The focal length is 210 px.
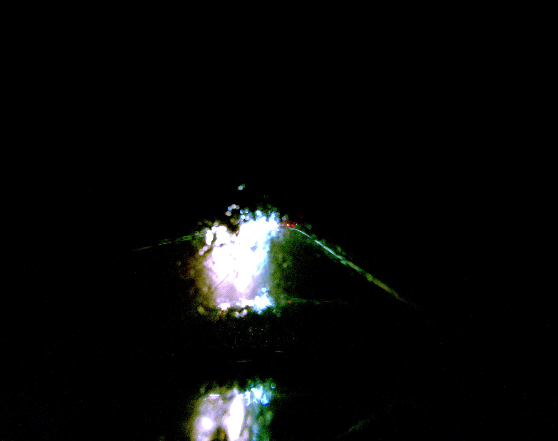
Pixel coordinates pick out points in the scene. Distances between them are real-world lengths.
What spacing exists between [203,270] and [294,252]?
15.1ft

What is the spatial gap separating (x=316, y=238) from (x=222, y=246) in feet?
22.0

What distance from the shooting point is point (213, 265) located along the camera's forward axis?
746 centimetres

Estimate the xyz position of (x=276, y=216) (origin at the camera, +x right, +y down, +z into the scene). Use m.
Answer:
(-0.73, -0.27, 25.18)

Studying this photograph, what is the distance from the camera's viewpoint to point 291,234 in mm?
25166

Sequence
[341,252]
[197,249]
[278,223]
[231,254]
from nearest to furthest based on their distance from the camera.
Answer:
[341,252]
[197,249]
[231,254]
[278,223]

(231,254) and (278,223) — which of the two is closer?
(231,254)

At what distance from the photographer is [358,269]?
6.34 meters

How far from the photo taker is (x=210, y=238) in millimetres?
17543

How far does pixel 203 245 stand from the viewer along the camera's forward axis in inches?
549

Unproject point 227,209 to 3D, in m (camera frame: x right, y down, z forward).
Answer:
(-11.30, -1.87, 42.21)

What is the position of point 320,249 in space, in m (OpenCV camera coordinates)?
(1.99, 1.56, 10.91)

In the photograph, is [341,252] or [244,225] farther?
[244,225]

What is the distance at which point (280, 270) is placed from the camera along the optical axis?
6.64 metres

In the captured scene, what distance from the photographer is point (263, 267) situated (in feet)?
22.1

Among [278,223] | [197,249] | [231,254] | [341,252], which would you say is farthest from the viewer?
[278,223]

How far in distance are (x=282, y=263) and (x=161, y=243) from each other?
21.1 feet

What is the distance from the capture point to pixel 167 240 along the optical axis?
10440 mm

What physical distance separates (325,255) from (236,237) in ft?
23.6

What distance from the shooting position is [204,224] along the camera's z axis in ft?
45.2

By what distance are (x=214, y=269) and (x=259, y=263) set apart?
1.66 metres

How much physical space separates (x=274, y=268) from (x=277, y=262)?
1.08 metres
